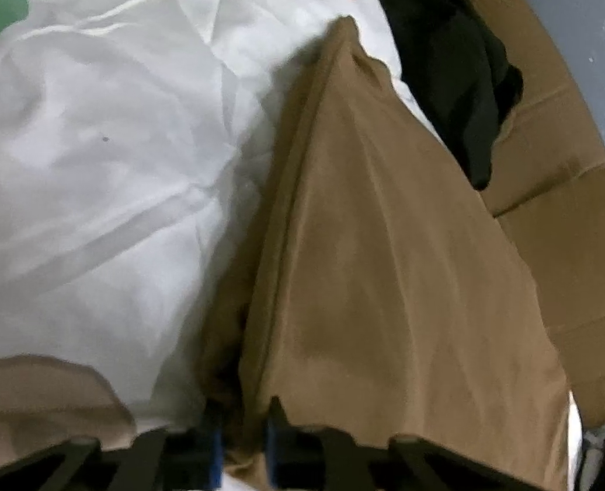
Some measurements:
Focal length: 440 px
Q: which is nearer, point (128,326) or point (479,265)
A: Point (128,326).
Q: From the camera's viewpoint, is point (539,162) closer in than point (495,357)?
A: No.
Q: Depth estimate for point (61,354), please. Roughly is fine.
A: About 11 centimeters.
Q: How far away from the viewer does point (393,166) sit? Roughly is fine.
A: About 32 centimeters.
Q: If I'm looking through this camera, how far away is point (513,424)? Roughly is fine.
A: About 36 centimeters.
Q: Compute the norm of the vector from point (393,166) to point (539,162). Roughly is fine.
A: About 37 centimeters.
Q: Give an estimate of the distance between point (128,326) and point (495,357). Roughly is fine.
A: About 34 centimeters.
